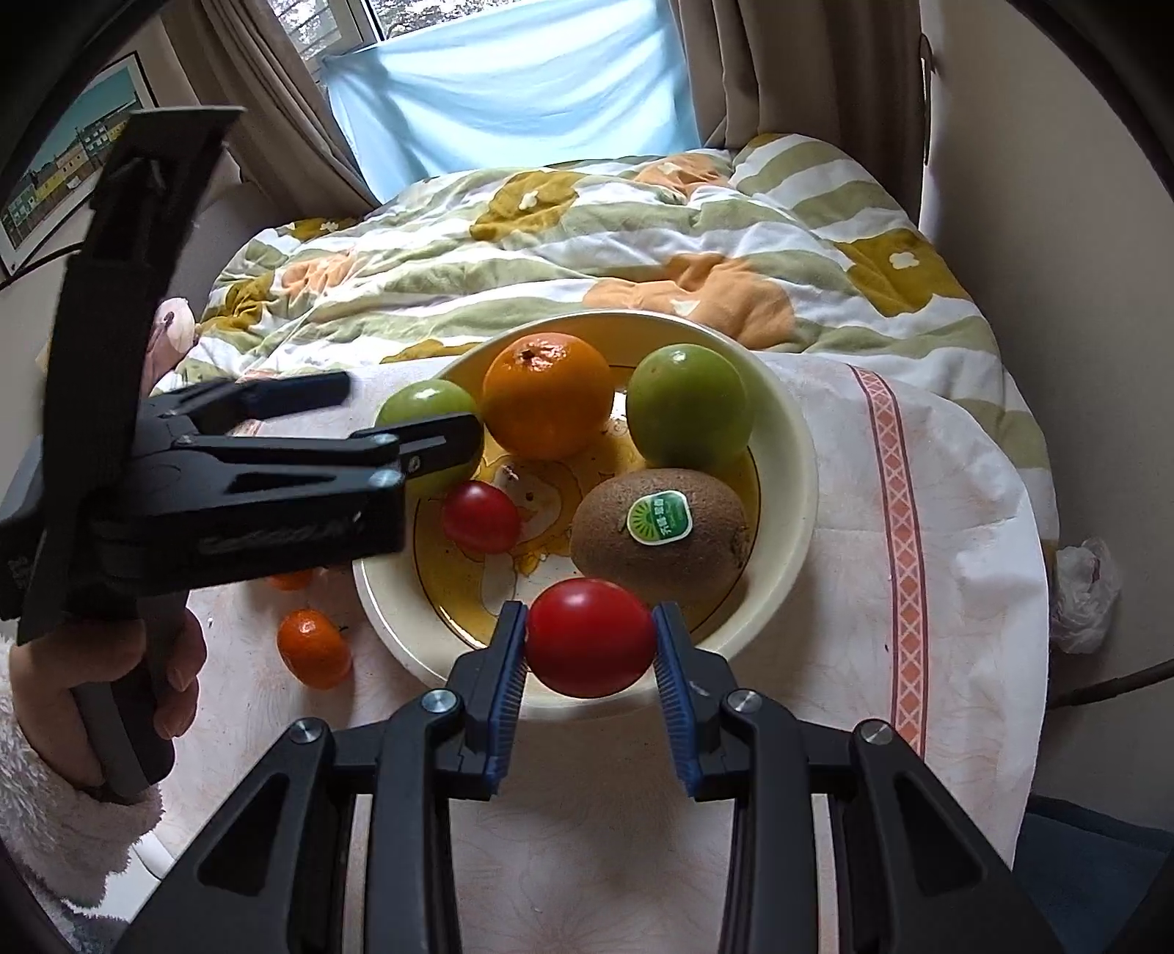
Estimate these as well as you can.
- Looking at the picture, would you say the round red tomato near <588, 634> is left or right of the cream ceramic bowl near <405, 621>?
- Right.
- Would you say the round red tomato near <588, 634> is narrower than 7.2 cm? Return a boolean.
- True
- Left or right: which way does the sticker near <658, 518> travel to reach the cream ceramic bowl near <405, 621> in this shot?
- Left.
